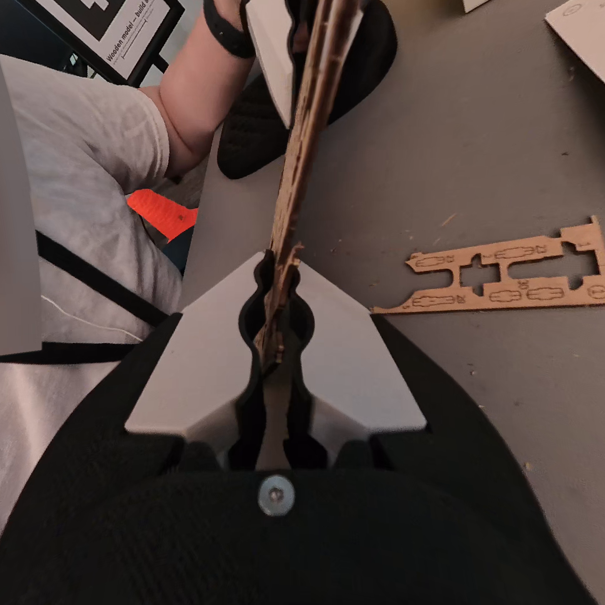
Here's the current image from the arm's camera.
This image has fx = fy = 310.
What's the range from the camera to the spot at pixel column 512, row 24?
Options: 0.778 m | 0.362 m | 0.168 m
0.168 m
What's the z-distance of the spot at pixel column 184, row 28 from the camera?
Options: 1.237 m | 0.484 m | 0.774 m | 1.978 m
1.978 m
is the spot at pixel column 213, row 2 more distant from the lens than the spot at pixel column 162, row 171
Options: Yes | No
No
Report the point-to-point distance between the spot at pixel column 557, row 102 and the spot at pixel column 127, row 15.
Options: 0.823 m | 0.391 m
0.823 m
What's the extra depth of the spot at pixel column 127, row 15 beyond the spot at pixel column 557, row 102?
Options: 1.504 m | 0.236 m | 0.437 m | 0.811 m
0.437 m
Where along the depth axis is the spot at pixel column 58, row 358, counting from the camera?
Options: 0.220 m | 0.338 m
0.220 m
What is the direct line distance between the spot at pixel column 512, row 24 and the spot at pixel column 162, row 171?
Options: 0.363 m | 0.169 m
0.363 m
